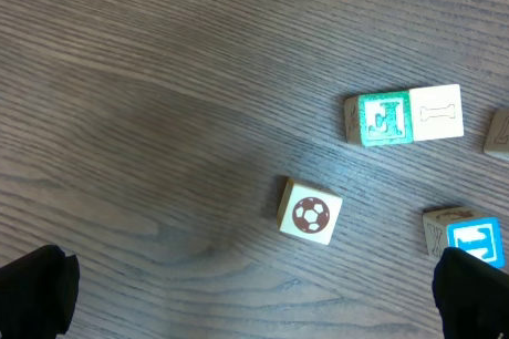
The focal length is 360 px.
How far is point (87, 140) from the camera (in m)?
0.24
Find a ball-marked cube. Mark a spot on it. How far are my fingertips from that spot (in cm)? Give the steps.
Where the fingertips would meet: at (238, 268), depth ≈ 9.5 cm
Ball-marked cube: at (309, 211), depth ≈ 21.1 cm
Forward = object depth - fingertip depth = 21.1 - 9.5 = 11.6 cm
Right of the fingertips ≈ 4.0 cm
Down from the fingertips ≈ 0.7 cm
Straight-line distance = √(forward² + right² + down²) = √(11.6² + 4.0² + 0.7²) = 12.3 cm
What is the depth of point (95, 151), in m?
0.24
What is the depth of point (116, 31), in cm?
24.1
